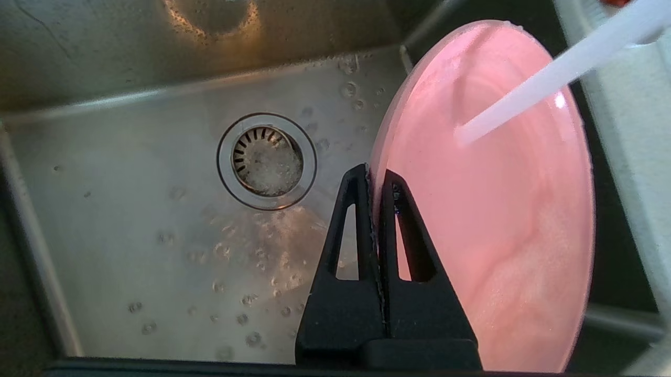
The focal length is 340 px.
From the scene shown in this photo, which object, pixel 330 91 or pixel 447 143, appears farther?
pixel 330 91

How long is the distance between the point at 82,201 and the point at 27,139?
0.239 feet

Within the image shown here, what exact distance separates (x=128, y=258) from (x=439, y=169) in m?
0.316

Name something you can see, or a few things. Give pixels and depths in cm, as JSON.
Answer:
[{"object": "sink", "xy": [131, 209], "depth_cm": 35.0}, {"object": "drain", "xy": [267, 162], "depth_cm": 41.4}, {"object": "pink plate", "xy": [487, 209], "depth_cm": 20.2}]

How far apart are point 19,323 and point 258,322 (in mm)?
199

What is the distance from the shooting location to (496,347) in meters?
0.192

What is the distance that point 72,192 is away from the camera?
0.331 meters

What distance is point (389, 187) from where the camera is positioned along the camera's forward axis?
0.399 feet

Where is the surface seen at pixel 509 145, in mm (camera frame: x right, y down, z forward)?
(106, -29, 209)

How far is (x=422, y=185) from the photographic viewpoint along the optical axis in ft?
0.574

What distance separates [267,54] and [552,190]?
307 millimetres

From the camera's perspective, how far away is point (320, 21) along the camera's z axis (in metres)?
0.358

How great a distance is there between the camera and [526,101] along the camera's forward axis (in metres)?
0.151

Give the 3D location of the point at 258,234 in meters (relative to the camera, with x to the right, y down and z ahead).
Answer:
(-0.089, 0.048, 0.396)

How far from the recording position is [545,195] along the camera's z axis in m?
0.222

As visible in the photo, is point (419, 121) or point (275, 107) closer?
point (419, 121)

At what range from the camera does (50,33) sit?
240 mm

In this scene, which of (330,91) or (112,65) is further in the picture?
(330,91)
